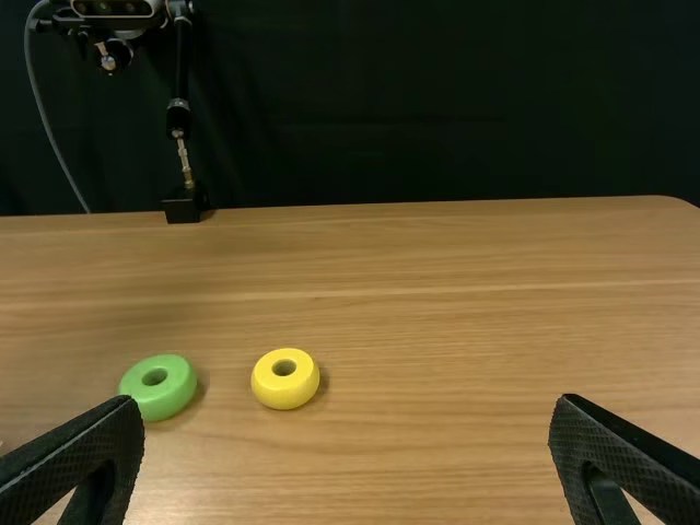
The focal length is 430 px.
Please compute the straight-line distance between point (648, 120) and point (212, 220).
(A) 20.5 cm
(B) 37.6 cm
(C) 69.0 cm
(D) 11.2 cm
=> C
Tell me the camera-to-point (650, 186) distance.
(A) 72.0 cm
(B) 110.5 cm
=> A
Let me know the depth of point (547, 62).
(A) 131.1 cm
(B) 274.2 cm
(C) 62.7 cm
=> C
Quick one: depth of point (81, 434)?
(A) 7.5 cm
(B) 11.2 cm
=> A
